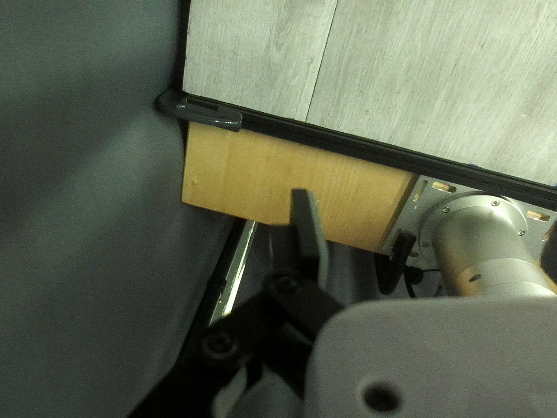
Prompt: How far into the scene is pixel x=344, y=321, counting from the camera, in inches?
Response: 3.1 inches.

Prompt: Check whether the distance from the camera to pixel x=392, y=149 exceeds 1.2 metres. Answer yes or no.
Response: No.

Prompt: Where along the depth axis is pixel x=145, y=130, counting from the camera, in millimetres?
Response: 458 millimetres.

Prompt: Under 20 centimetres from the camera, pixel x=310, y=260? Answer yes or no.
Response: Yes.

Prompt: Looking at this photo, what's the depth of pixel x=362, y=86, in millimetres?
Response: 477 millimetres.

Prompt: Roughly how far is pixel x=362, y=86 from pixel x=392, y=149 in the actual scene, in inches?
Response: 3.3 inches.

